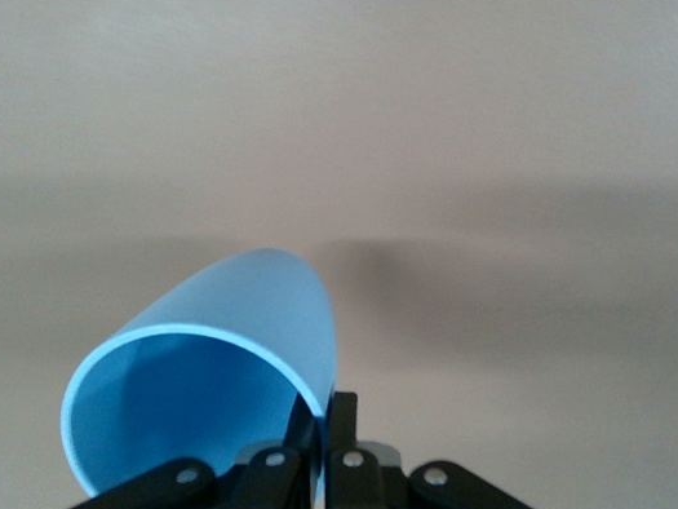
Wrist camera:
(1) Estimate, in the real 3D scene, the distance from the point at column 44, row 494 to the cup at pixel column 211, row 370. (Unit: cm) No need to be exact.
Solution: approx. 32 centimeters
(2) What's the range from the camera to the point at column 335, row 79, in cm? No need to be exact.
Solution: approx. 31 centimeters
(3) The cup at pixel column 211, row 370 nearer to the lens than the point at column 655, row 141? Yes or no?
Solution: yes
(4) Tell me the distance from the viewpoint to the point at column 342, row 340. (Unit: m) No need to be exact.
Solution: approx. 0.36 meters
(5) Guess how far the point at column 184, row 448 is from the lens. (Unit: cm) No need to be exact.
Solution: approx. 19 centimeters
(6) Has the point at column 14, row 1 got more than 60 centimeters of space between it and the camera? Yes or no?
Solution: no
